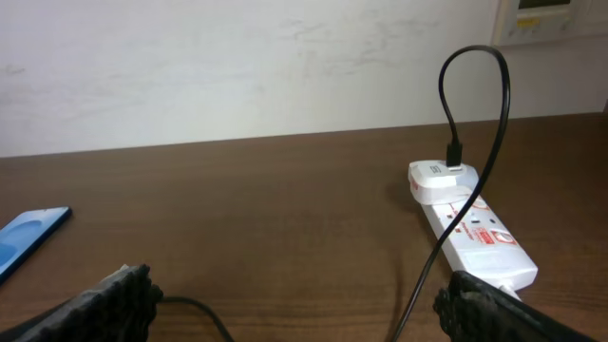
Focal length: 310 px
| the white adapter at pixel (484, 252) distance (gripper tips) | 25.4 cm. |
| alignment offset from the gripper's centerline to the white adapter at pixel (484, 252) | Right 16.8 cm; down 11.4 cm. |
